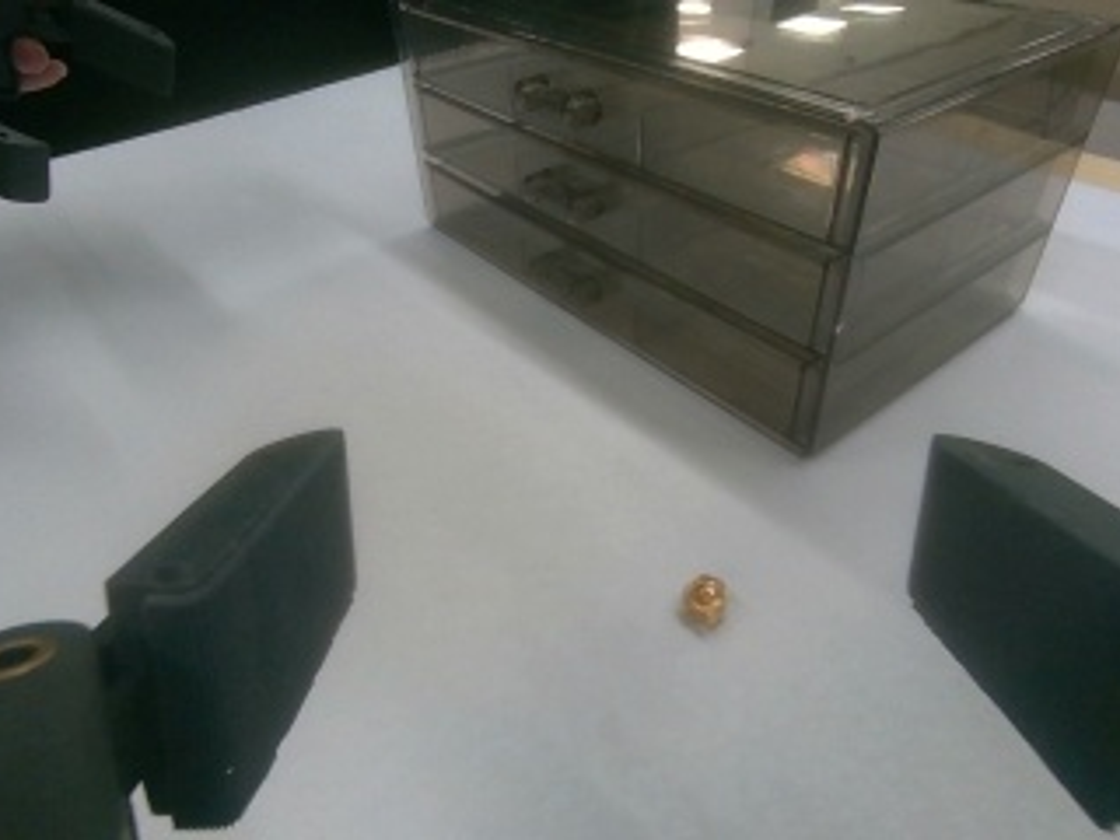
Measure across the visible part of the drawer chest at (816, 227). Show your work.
Actual size: about 25.1 cm
Opposite edges: (439, 227), (1048, 227)
Size in the image = 1048 - 439 = 609 px
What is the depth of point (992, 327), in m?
0.282
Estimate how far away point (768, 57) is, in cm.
21.5
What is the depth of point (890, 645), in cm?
18.6
